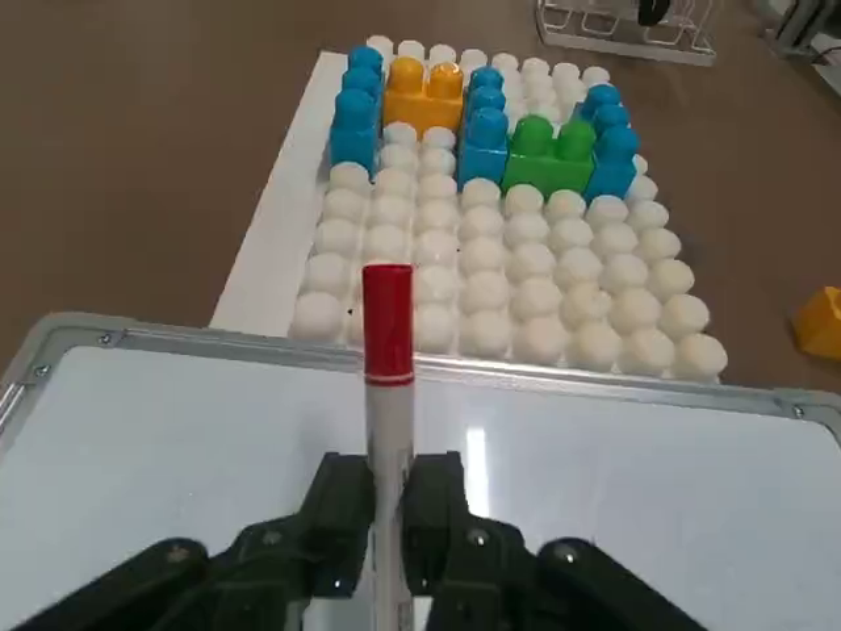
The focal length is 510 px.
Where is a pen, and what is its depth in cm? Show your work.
Position in the image: (385, 393)
Edges: (367, 447), (413, 446)
Span in the image = √((413 − 367)² + (447 − 446)²) = 46 px
Actual span ≈ 1.2 cm
Distance from the camera = focal length × actual span ÷ span in the image = 510 × 1.2 ÷ 46 = 13.3 cm
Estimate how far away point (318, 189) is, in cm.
37.4
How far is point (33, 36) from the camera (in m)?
0.479
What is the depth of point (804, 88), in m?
0.649
